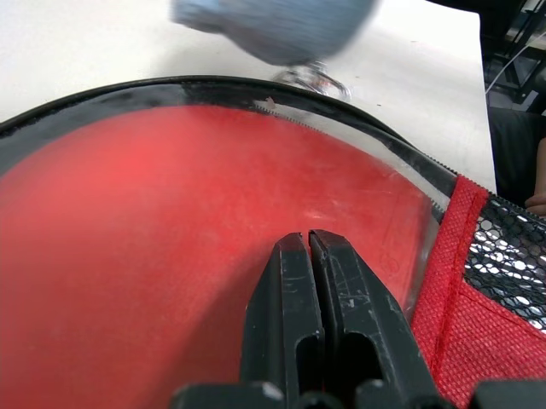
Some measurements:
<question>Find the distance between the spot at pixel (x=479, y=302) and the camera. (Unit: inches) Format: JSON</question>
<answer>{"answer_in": 3.9}</answer>
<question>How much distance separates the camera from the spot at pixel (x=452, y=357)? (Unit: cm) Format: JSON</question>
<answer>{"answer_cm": 9.1}</answer>
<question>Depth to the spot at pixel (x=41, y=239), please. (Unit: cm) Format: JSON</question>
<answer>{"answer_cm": 10.4}</answer>
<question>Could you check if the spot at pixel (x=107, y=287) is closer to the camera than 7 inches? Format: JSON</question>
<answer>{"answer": true}</answer>
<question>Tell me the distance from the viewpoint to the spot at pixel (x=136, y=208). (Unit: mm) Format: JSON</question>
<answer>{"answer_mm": 115}</answer>
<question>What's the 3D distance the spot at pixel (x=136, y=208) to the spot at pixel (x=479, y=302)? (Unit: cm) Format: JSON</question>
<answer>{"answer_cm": 11.2}</answer>
